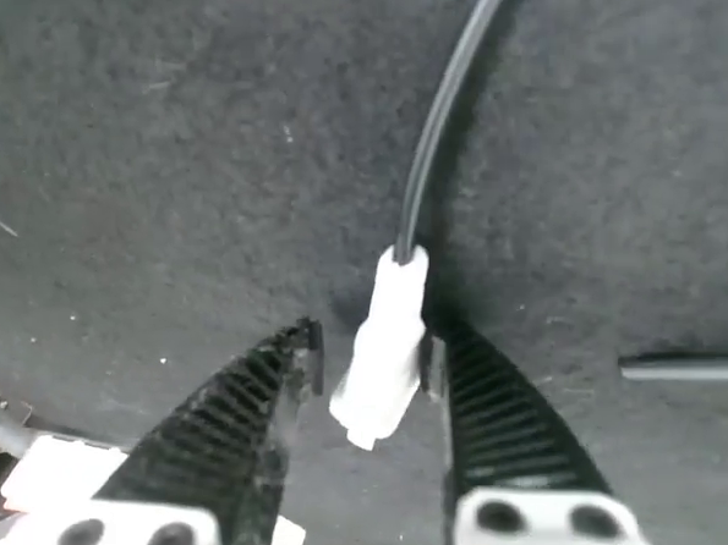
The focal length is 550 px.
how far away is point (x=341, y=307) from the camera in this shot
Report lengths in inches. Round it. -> 5in, roughly.
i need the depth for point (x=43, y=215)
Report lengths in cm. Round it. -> Its depth is about 12cm.
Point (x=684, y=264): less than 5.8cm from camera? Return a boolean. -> false
